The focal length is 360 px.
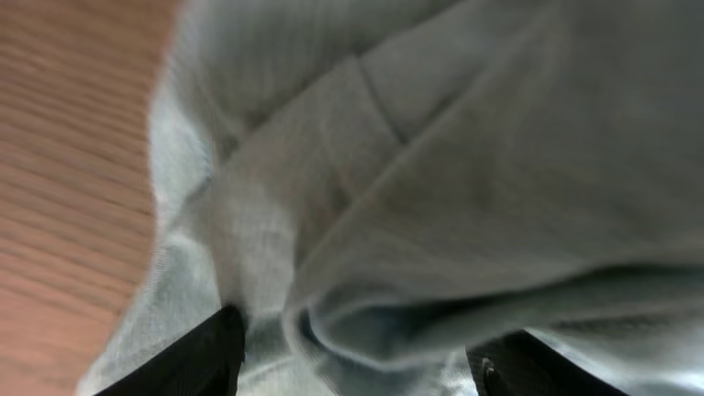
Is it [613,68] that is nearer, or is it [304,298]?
[613,68]

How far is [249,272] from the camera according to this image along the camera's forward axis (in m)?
0.09

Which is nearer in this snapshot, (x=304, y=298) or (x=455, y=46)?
(x=455, y=46)

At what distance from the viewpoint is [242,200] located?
0.08 metres

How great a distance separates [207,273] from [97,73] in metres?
0.05

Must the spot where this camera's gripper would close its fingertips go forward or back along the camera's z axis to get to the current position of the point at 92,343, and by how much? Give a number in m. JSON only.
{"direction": "forward", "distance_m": 0.025}

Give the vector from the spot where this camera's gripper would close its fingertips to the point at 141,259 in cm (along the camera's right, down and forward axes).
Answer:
(-5.9, -1.7, 0.5)

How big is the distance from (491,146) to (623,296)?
4.6 cm

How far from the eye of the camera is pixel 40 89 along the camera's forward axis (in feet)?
0.26

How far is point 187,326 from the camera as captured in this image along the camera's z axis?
4.12 inches

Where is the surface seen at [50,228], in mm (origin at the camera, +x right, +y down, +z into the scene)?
(-84, 8, 98)

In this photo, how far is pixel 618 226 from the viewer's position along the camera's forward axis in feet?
0.24

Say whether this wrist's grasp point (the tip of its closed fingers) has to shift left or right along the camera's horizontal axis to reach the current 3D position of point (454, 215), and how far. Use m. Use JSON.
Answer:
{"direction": "right", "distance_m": 0.022}

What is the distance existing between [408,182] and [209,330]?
0.05 m

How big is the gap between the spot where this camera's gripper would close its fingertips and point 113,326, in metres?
0.08

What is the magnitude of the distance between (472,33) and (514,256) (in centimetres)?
4.6

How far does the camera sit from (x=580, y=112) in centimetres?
6.6

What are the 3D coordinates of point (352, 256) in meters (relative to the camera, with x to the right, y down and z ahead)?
(-0.001, 0.013, 0.081)

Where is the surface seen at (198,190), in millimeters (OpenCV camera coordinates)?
(-37, -2, 85)

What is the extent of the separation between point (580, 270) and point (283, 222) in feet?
0.22

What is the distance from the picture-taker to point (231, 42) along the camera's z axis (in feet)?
0.23

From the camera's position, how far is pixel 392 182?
75 millimetres

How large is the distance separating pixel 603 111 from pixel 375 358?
74 mm

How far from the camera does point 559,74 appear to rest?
2.52 inches
